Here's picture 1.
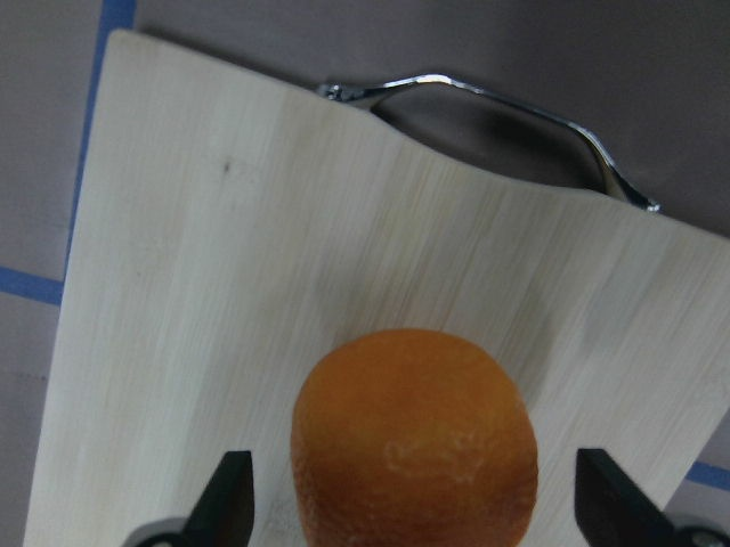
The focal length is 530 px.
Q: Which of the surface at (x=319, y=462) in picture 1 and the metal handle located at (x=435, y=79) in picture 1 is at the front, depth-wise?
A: surface at (x=319, y=462) in picture 1
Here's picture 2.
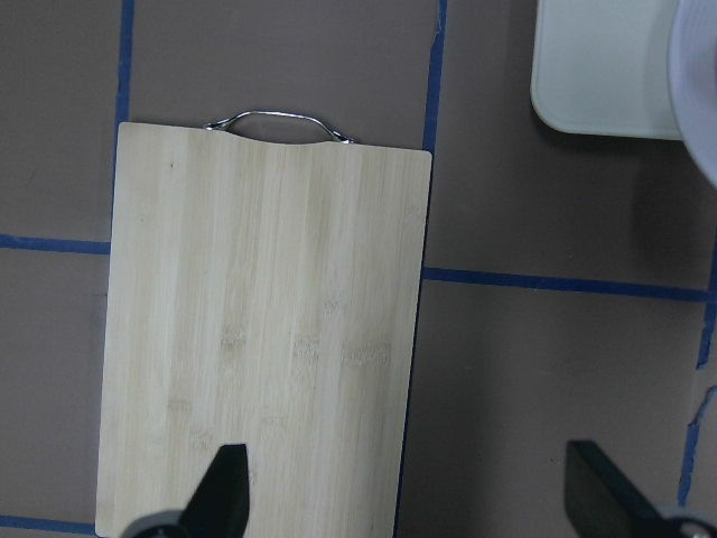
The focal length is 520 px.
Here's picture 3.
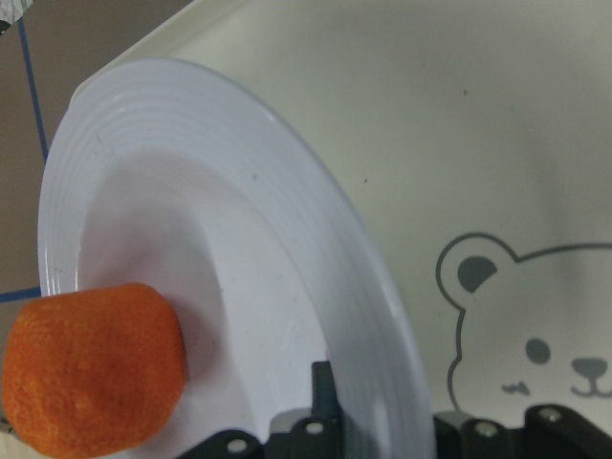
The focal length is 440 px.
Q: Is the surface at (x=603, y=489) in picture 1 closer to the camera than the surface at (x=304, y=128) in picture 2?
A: Yes.
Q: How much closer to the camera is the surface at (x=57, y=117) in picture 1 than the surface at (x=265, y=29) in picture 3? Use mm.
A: 69
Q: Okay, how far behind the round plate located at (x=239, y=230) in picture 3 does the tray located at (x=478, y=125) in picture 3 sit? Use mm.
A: 25
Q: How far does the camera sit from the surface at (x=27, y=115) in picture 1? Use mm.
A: 160
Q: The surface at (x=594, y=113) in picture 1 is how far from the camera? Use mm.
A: 160
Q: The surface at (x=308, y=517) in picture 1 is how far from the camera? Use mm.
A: 135
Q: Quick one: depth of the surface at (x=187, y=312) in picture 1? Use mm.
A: 173
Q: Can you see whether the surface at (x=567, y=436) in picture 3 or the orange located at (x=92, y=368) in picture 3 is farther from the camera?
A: orange located at (x=92, y=368) in picture 3
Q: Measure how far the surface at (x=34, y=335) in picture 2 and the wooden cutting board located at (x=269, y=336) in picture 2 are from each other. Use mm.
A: 192
